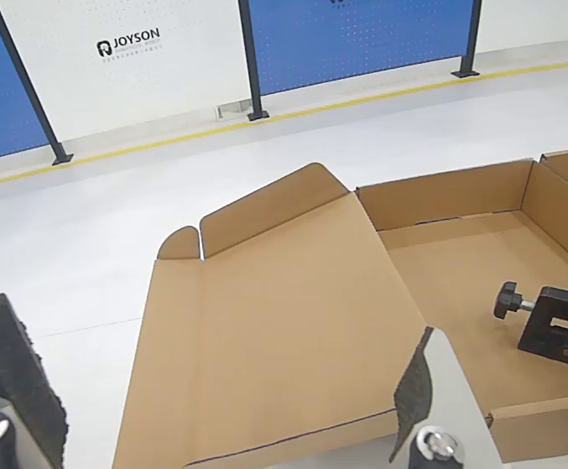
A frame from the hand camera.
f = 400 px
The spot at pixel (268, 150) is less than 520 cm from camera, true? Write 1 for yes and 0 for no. 1
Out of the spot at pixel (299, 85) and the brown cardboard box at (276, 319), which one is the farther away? The spot at pixel (299, 85)
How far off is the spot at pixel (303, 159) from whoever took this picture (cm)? 220.0 cm
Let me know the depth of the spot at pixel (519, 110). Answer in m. 2.432 m
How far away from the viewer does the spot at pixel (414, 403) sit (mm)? 107 mm
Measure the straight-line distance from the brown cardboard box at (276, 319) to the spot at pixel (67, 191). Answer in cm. 223.3 cm
